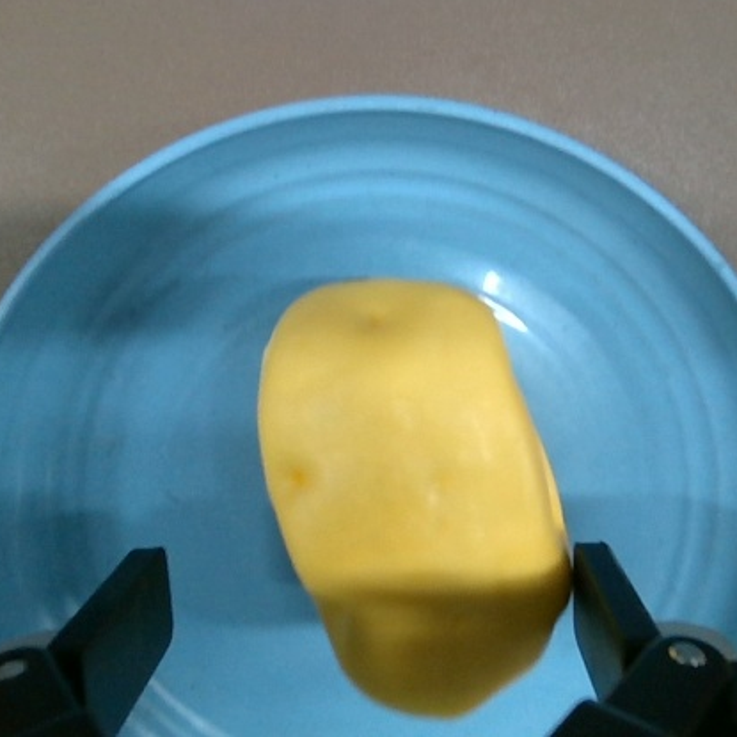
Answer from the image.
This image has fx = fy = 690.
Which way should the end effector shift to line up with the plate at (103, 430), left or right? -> left
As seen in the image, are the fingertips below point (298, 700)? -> no
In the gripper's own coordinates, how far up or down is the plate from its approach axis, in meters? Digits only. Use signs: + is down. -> -0.032
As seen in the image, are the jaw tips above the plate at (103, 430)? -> no
